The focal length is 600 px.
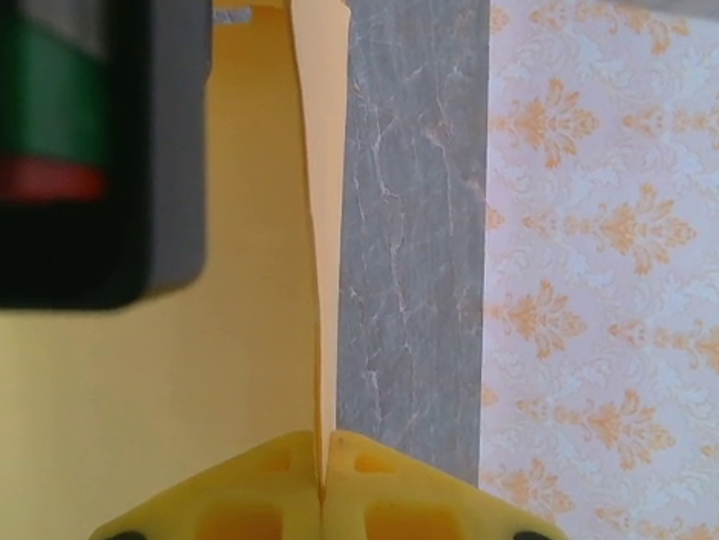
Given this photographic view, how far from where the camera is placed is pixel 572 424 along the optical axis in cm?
45.9

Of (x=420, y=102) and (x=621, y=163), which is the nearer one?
(x=420, y=102)

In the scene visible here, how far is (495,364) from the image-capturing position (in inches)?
18.84

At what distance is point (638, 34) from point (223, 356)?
0.344 metres

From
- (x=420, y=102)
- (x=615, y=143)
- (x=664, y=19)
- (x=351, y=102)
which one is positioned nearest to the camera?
(x=351, y=102)

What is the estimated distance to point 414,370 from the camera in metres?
0.361

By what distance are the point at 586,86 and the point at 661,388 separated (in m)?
0.210

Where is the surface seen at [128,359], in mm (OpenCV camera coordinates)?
(-63, 24, 161)

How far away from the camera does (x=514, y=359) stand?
0.470 metres

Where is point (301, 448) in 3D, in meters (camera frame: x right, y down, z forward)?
(-0.008, 0.025, 0.085)

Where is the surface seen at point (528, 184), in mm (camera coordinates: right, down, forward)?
(120, -61, 433)

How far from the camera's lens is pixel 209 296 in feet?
0.524

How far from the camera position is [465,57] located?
367 mm

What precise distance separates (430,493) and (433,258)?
294mm

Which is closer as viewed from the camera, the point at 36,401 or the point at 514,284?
the point at 36,401

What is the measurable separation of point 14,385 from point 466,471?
1.194 ft

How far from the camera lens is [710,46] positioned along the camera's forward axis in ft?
1.171

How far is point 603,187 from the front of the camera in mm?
407

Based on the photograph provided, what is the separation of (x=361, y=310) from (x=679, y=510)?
0.294 m

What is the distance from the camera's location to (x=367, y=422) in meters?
0.320

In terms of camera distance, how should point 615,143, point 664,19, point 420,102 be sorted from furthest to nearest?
point 615,143, point 664,19, point 420,102

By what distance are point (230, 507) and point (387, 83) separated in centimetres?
25.4

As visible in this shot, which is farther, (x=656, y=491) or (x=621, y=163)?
(x=656, y=491)
